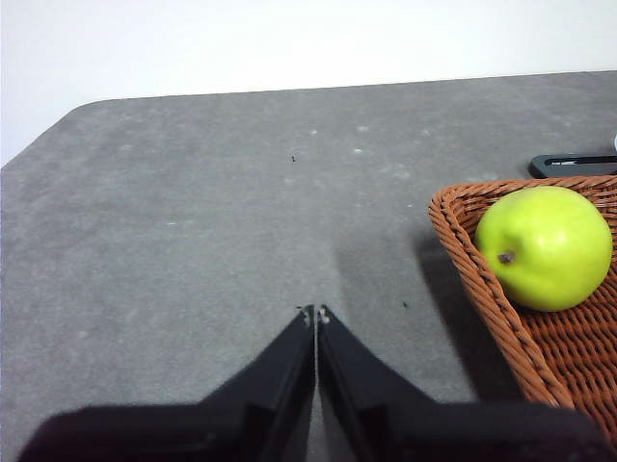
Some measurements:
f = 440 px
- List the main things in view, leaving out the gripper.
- table, basket, green fruit, dark flat object
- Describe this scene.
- A grey tabletop fills most of the view, with a pale background behind it. On the right, a brown woven basket holds a yellow-green fruit, and a dark flat object lies behind the basket. The dark gripper reaches in from the bottom, and much of the table is empty.
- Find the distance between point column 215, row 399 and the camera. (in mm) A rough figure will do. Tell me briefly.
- From the lens, point column 215, row 399 is about 79 mm away.
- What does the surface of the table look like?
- It is a mostly plain dark grey with a few small dark specks.
